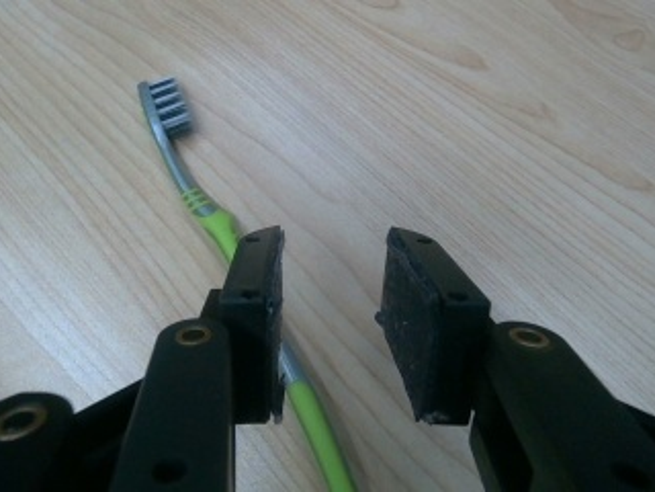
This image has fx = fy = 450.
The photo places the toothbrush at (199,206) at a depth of 6.4 in.
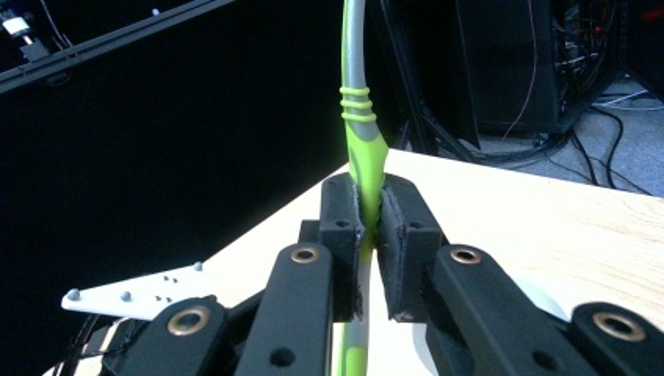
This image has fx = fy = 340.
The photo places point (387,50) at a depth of 50.5 in.
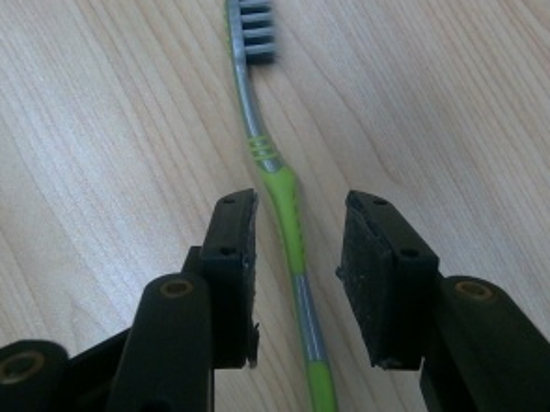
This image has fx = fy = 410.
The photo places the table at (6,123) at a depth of 5.8 in.
